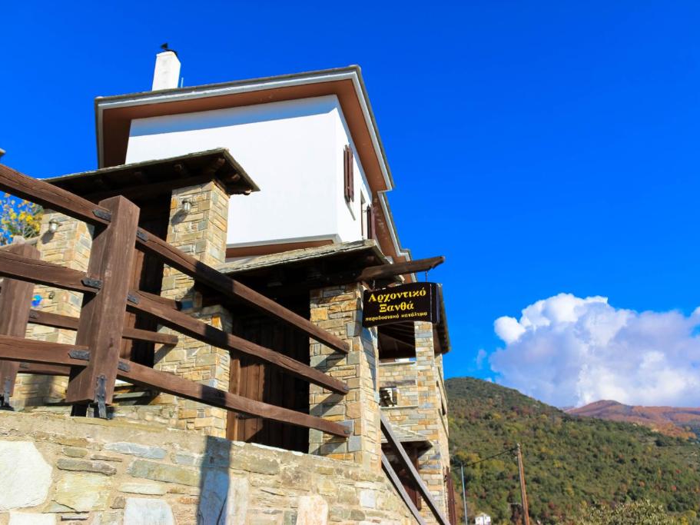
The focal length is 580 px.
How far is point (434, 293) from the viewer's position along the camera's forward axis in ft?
24.5

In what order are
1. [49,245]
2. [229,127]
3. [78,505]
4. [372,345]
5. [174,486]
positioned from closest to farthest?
[78,505]
[174,486]
[372,345]
[49,245]
[229,127]

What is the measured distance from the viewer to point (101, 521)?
357cm

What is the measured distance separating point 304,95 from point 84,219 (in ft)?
31.7

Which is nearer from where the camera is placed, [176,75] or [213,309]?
[213,309]

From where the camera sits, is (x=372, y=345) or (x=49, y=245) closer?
(x=372, y=345)

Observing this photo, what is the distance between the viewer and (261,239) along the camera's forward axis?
1233 cm

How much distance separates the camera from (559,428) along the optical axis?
1907 inches

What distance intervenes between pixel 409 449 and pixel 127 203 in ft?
40.4

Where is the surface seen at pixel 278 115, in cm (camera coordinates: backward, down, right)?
(-1316, -334, -162)

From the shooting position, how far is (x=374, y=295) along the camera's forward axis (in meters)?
7.64

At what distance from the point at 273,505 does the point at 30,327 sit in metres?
6.32

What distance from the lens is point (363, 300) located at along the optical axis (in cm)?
773

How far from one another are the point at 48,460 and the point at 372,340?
496cm

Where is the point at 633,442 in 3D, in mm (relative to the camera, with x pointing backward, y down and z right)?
(-47052, 14716, 23212)

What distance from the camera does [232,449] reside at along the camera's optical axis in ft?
15.4

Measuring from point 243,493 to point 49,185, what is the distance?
279 cm

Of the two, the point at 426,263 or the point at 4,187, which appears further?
the point at 426,263

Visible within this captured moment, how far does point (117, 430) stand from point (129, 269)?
45.4 inches

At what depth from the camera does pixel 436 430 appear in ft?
49.1

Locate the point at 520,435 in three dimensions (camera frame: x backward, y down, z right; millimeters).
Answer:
(-46503, 13954, 13773)

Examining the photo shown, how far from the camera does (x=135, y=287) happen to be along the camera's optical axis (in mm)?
9949

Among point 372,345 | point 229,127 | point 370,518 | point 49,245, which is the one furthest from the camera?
point 229,127
